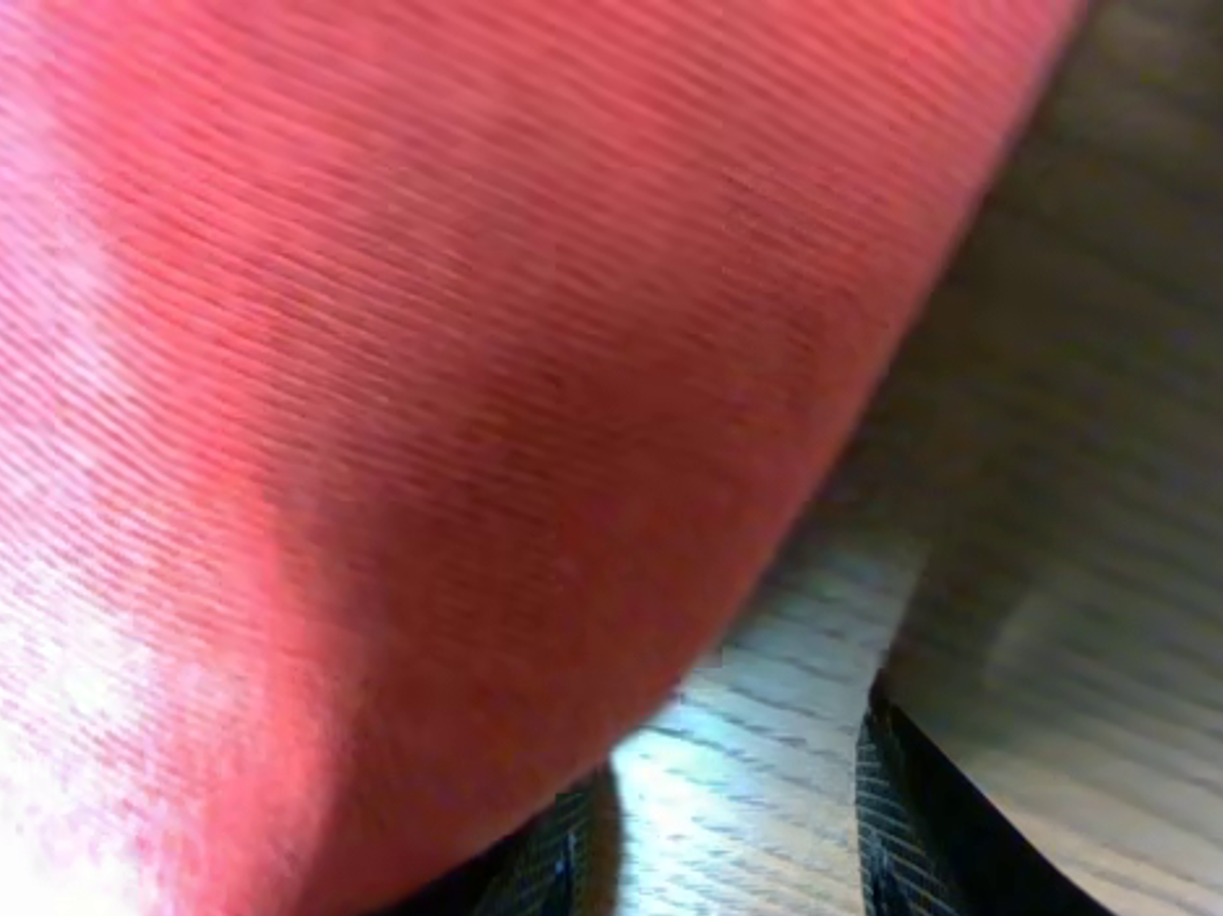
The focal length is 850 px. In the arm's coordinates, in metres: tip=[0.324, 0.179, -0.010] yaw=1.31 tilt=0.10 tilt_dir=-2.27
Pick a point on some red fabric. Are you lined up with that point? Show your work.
Red fabric: pixel (405, 296)
Where the gripper would land: (716, 754)
Offset right in the picture ≈ -0.028 m
Offset up in the picture ≈ 0.054 m
Picture right, in the arm's axes = (cos(yaw), sin(yaw)) = (cos(1.31), sin(1.31)) = (0.258, 0.966)
Picture up, in the arm's axes = (-sin(yaw), cos(yaw)) = (-0.966, 0.258)
Move = offset right · picture right + offset up · picture up = -0.028 · (0.258, 0.966) + 0.054 · (-0.966, 0.258) = (-0.059, -0.013) m
Target = tip + move = (0.324, 0.179) + (-0.059, -0.013) = (0.265, 0.166) m
Length of the move = √((-0.059)² + (-0.013)²) = 0.060 m
Lined up (within 0.02 m)? 0.060 ≥ 0.02, so no
